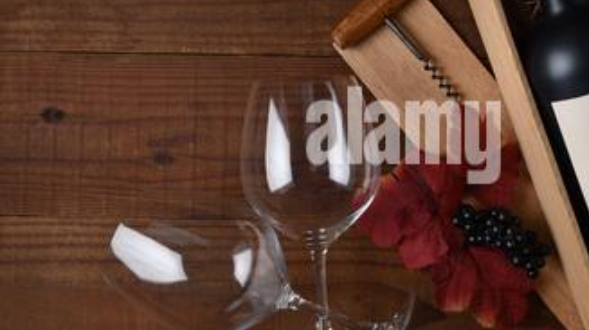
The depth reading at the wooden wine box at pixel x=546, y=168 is 38.9 inches.
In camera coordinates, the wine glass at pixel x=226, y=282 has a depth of 37.3 inches.
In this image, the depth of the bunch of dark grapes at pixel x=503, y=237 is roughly 40.7 inches.
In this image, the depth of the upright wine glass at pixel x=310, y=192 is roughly 38.6 inches.
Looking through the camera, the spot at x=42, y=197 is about 43.8 inches away.
